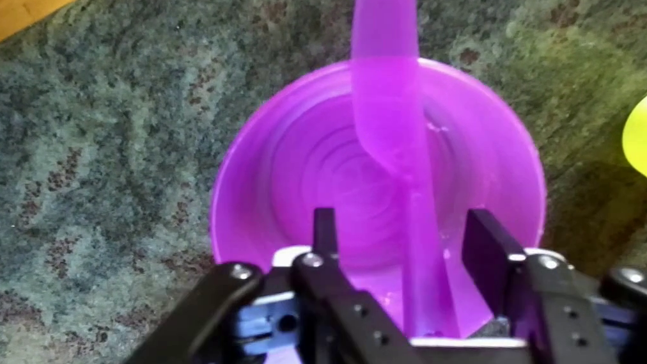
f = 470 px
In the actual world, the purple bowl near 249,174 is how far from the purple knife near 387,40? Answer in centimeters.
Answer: The segment joining the purple bowl near 249,174 and the purple knife near 387,40 has a length of 7.5 cm.
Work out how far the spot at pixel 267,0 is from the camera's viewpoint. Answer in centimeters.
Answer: The distance between the lens and the spot at pixel 267,0 is 26.5 cm.
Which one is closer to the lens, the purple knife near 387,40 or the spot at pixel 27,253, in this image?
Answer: Comparing the purple knife near 387,40 and the spot at pixel 27,253, the smaller distance from the camera belongs to the purple knife near 387,40.
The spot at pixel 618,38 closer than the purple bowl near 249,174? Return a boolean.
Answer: False
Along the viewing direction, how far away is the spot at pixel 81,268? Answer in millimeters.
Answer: The spot at pixel 81,268 has a depth from the camera of 312 mm.
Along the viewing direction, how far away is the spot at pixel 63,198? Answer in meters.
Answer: Seen from the camera, the spot at pixel 63,198 lies at a depth of 0.296 m.
